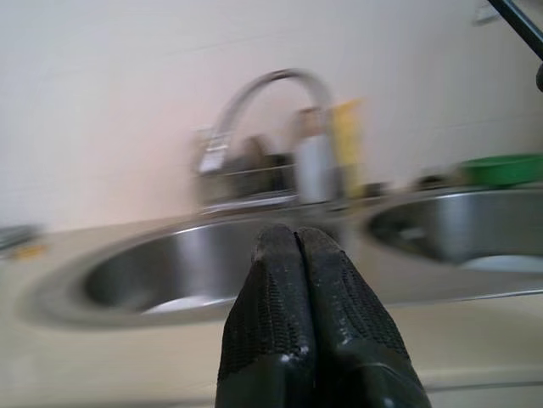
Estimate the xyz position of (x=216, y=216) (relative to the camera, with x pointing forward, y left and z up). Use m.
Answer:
(0.694, 0.116, -0.026)

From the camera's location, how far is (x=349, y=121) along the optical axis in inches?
26.33

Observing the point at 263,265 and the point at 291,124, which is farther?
the point at 291,124

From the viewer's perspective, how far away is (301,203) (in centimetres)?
68.3

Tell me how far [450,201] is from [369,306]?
0.644m

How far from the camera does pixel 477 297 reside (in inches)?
9.90

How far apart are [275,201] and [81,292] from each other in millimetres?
363

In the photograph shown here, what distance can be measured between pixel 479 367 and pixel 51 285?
464 millimetres

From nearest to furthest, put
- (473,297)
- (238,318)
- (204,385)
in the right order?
1. (238,318)
2. (204,385)
3. (473,297)

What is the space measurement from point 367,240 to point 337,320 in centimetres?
39.9

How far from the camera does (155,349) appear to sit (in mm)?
246

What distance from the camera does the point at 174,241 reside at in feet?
2.064

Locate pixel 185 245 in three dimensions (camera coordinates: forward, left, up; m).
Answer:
(0.634, 0.163, -0.077)

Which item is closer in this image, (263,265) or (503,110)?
(263,265)

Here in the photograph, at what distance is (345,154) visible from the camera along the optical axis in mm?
671

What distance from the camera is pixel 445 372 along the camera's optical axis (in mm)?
181

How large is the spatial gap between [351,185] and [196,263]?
0.333m

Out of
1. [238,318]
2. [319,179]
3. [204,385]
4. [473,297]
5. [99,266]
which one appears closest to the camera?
[238,318]

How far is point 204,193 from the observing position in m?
0.708

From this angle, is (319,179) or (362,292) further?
(319,179)

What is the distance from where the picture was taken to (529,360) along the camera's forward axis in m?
0.180

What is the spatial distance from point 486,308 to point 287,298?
0.746 ft

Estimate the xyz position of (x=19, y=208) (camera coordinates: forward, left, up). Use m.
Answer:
(0.803, 0.597, -0.013)
